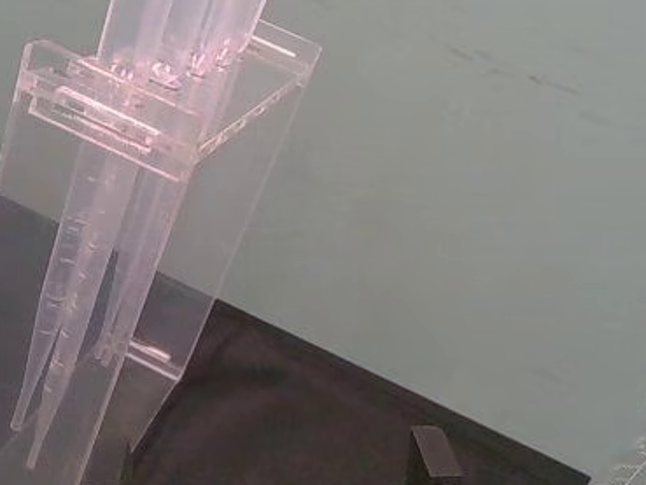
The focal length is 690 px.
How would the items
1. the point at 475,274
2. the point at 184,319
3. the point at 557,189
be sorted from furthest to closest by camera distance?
the point at 475,274 → the point at 557,189 → the point at 184,319

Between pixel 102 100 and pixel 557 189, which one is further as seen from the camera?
pixel 557 189

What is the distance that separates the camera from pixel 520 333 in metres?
0.822

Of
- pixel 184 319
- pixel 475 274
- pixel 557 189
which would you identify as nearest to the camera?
pixel 184 319

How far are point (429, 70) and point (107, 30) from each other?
23.27 inches

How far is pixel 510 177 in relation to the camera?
0.744 m

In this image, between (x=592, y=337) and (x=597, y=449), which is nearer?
(x=592, y=337)

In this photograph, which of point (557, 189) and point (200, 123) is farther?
point (557, 189)

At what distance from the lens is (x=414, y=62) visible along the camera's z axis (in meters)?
0.711

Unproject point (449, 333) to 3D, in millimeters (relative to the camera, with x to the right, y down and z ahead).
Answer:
(146, 107, 843)

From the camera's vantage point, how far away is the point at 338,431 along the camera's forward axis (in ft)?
1.244

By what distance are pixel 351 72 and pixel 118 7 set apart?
59.1 cm

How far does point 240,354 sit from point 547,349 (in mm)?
523

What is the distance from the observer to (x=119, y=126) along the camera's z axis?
0.151 meters

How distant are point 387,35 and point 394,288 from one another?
292 mm

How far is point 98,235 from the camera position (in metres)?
0.166

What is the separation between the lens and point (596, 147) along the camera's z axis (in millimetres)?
714

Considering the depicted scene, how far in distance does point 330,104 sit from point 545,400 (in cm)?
43.4

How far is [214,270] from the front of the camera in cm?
33.3

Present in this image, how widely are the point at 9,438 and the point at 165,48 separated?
124 millimetres

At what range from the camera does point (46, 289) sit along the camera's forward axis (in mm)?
174

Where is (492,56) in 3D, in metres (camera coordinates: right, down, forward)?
(0.166, -0.184, 0.695)

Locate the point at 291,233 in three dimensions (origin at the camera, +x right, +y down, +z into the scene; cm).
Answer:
(-3.9, -1.1, 82.3)
